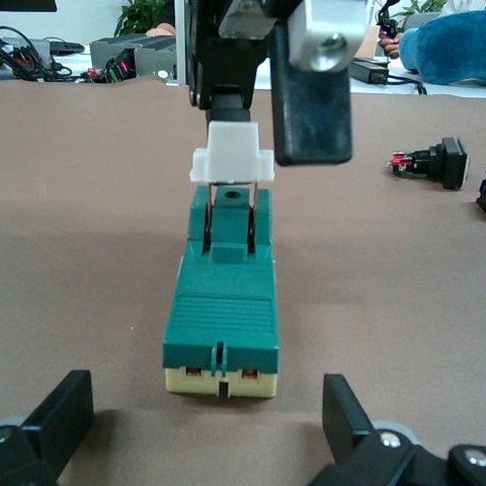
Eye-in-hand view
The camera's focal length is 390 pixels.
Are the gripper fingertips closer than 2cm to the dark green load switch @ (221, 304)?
no
